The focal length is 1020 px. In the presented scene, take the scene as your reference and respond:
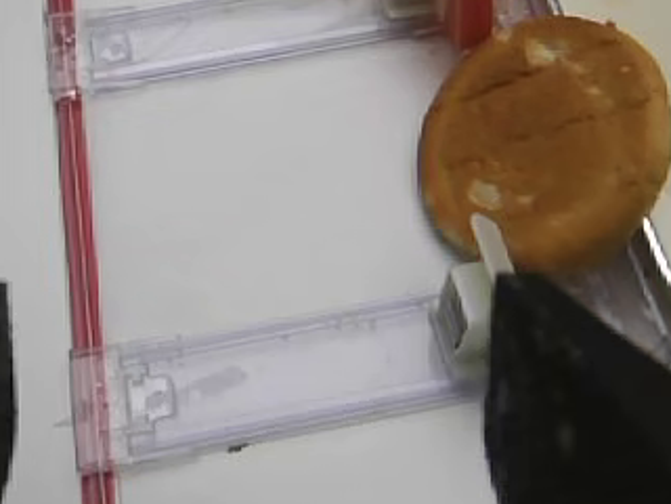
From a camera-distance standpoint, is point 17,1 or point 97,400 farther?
point 17,1

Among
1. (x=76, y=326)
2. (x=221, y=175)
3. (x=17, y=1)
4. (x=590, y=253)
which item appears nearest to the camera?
(x=590, y=253)

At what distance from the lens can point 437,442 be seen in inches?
13.17

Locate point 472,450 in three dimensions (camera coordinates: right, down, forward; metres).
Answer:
(0.042, 0.060, 0.334)

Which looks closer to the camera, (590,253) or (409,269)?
(590,253)

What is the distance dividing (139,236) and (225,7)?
10.4 cm

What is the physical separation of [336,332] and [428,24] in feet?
0.418

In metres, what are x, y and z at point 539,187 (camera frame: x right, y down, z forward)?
(0.064, -0.021, 0.331)

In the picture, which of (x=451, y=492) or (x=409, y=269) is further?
(x=409, y=269)

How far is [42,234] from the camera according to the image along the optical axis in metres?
0.361

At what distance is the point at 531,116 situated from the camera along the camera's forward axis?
34.0 cm

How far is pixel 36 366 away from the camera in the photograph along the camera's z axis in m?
0.342

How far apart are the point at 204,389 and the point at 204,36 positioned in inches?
5.53

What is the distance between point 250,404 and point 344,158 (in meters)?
0.095

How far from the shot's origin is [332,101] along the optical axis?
0.384 meters

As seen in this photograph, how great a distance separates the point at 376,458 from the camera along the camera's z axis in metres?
0.332

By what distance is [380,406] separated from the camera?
0.338 m

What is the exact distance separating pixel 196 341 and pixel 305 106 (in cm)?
9.8

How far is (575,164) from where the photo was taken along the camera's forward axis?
0.326 meters

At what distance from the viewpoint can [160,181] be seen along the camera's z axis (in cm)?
37.0

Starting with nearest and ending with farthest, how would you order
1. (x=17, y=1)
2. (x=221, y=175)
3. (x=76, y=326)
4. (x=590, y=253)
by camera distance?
(x=590, y=253) < (x=76, y=326) < (x=221, y=175) < (x=17, y=1)

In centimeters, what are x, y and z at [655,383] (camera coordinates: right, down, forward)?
(2.8, 1.1, 9.5)

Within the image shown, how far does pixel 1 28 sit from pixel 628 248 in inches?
9.82
